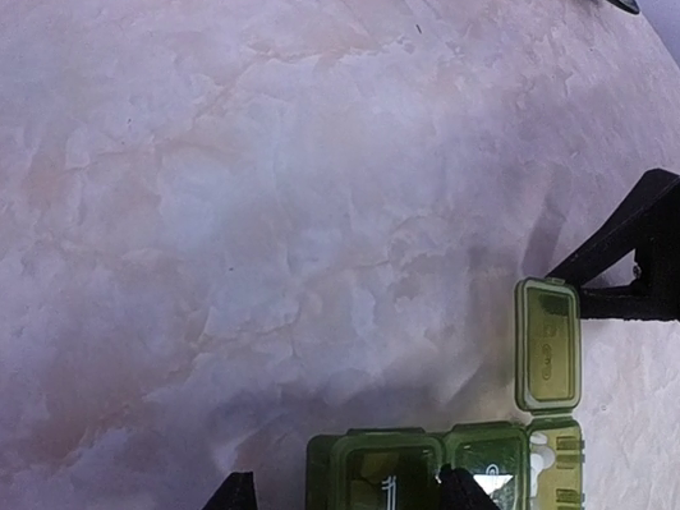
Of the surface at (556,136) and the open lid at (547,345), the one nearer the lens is the open lid at (547,345).
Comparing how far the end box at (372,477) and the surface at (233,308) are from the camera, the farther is the surface at (233,308).
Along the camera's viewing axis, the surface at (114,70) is 0.116 m out.
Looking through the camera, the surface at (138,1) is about 0.126 m away.
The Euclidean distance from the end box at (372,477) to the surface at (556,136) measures 0.181 m.
